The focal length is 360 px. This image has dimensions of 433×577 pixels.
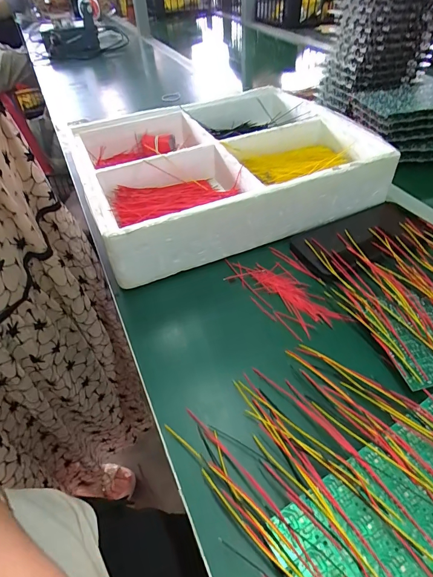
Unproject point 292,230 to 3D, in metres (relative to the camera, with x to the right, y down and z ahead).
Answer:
(0.096, -0.074, 0.459)

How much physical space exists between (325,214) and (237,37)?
1.47 meters

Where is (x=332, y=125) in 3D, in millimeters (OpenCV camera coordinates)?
(167, -235, 524)

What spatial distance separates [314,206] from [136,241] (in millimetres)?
223

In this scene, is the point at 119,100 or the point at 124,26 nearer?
the point at 119,100

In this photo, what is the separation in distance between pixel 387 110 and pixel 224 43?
4.519 ft

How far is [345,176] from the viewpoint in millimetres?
432

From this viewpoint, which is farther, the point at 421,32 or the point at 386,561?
the point at 421,32

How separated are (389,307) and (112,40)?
146.1 cm

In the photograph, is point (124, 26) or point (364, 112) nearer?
point (364, 112)

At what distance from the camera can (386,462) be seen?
0.26m

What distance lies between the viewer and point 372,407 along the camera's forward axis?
0.954 ft

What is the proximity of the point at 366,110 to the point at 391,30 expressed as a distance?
0.563ft

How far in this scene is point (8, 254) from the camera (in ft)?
1.29

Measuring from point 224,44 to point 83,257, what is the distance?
1.52 metres

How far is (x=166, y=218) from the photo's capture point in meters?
0.38

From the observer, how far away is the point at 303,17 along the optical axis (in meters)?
1.29

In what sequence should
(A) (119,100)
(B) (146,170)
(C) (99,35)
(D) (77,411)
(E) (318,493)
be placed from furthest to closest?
(C) (99,35), (A) (119,100), (D) (77,411), (B) (146,170), (E) (318,493)

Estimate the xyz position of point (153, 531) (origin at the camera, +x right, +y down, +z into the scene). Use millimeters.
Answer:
(-69, 267, 398)

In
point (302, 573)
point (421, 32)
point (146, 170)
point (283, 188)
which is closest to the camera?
point (302, 573)

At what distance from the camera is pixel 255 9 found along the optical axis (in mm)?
1472

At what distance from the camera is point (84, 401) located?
55.9 cm

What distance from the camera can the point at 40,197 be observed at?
478mm
